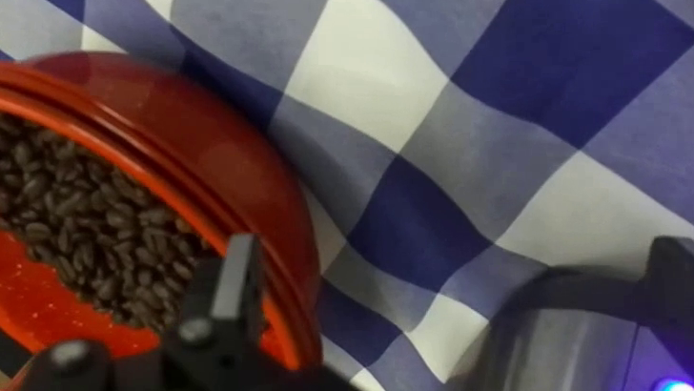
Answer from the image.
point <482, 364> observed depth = 8.6 inches.
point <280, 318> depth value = 7.7 inches.
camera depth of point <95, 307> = 11.8 inches.
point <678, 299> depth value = 5.9 inches.
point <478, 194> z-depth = 8.6 inches.
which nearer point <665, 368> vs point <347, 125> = Point <665, 368>.
